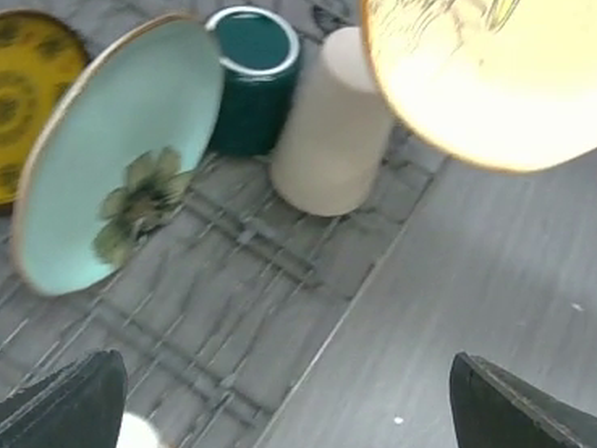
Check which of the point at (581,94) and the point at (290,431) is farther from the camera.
the point at (290,431)
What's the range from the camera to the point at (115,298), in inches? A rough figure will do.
19 inches
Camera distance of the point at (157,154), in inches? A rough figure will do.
19 inches
